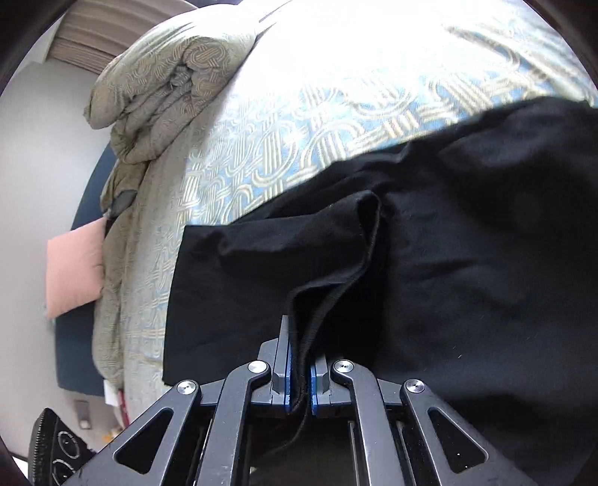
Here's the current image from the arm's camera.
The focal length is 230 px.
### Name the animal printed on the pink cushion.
No animal; the cushion is plain.

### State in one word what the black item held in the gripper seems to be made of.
Fabric

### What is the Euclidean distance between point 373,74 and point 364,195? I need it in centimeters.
16 cm.

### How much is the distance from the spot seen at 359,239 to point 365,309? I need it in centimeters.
4 cm.

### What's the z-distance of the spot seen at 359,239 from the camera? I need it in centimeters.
12 cm.

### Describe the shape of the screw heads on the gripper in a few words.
Small and round

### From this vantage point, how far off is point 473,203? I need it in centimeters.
9 cm.

